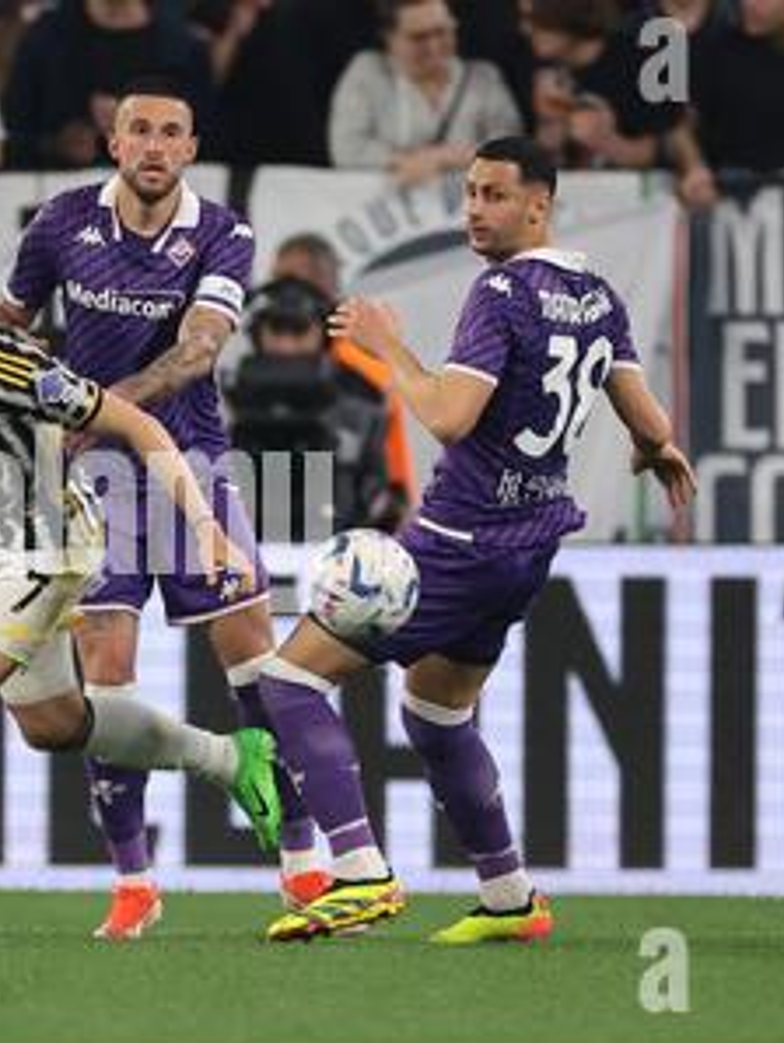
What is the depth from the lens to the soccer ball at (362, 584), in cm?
1028.9
